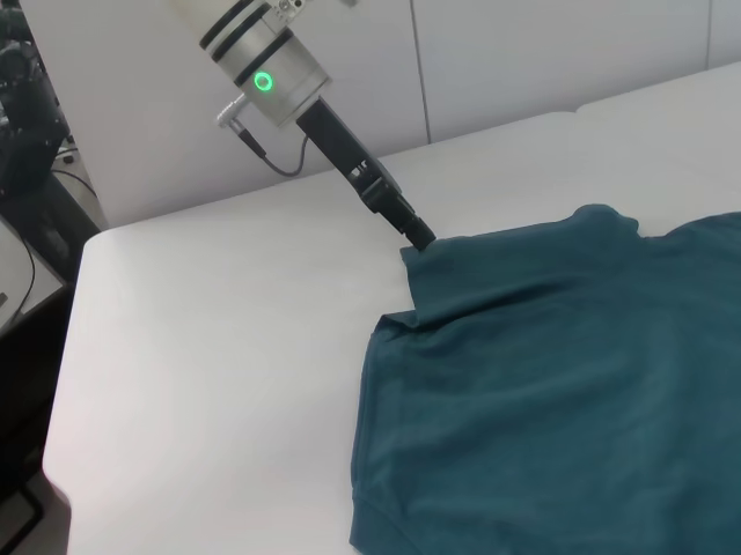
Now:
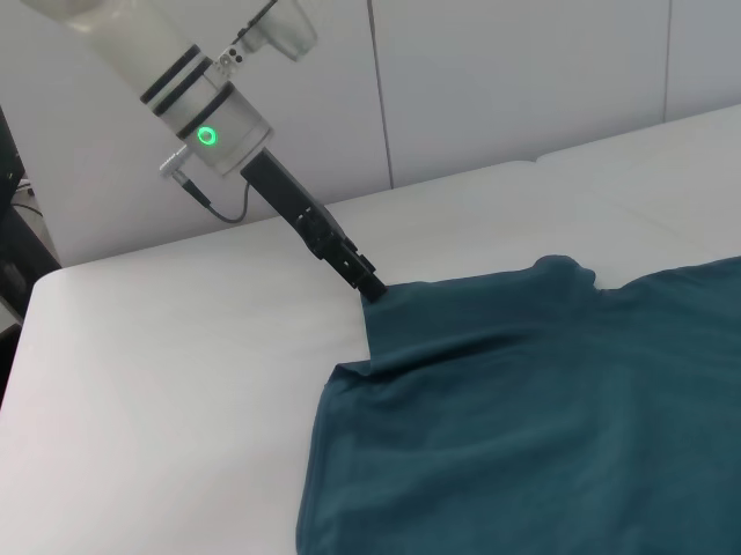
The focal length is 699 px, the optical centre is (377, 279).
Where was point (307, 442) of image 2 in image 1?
[357, 387]
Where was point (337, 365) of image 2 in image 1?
[383, 316]
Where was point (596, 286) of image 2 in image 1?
[640, 233]
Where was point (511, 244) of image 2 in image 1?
[552, 195]
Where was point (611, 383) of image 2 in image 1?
[656, 328]
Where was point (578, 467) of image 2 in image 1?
[623, 408]
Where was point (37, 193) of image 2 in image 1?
[85, 155]
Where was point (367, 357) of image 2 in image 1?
[412, 308]
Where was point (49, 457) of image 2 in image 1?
[112, 404]
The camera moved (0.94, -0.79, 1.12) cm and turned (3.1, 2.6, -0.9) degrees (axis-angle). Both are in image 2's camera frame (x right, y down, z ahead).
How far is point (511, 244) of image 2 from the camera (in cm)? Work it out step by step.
Same point in image 1: (552, 195)
Lens distortion: small
Corrected for the turn = (552, 195) rotated by (-3.1, -2.6, 0.9) degrees = (519, 236)
Shift in x = 519 − 511 = 8 px, too small to triangulate
Depth ≈ 66.9 cm
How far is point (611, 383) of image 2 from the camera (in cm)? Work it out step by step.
Same point in image 1: (656, 328)
Lens distortion: small
Corrected for the turn = (656, 328) rotated by (-3.1, -2.6, 0.9) degrees = (620, 369)
Shift in y = 369 − 383 = -14 px
Pixels from centre = 369 − 279 = 90 px
Depth = (focal length × move down − pixels from centre × move ahead) / shift = (699 × (-0.79) − 90 × 1.12) / (-14) = (-552.21 − 100.8) / (-14) = -653.01 / (-14) = 46.6 cm
